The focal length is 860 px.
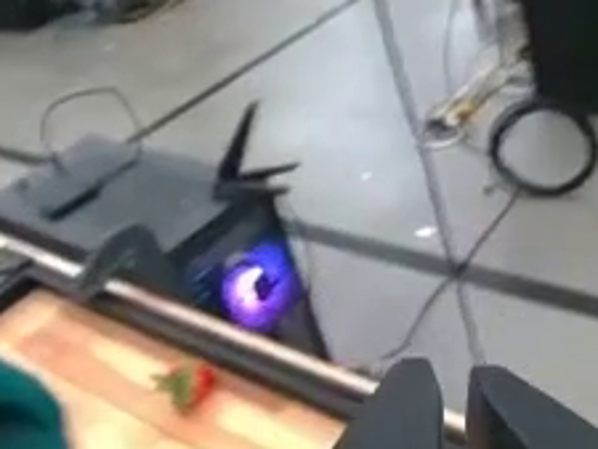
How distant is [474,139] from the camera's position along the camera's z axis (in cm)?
269.5

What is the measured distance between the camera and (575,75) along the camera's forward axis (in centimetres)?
256.3

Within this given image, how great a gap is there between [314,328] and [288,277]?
0.438 feet

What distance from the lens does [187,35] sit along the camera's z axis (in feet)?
13.768

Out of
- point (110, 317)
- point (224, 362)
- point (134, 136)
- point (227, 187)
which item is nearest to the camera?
point (224, 362)

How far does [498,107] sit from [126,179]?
1689 mm

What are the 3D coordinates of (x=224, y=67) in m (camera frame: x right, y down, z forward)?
(-0.310, -0.663, 3.713)

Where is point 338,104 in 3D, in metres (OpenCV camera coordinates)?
(0.150, -0.435, 3.166)

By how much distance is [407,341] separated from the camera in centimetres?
198.5

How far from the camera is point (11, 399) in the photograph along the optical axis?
66.3cm

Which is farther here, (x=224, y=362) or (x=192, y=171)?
(x=192, y=171)

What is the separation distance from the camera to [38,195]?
148.3 centimetres

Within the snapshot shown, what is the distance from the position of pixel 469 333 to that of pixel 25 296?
129.5cm

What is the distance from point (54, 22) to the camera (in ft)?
16.181

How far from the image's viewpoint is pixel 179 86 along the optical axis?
12.038 ft

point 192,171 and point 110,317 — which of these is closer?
point 110,317

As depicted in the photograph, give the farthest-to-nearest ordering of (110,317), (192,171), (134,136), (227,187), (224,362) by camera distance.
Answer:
(134,136) > (192,171) > (227,187) > (110,317) > (224,362)

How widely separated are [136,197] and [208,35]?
9.450 feet

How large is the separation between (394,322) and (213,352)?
1.415 metres

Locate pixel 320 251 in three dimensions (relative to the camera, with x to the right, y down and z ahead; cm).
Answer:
(6.2, 7.6, 239.7)

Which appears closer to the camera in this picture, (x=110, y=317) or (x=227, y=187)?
(x=110, y=317)

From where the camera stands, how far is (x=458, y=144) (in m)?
2.694

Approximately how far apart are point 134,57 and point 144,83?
402mm
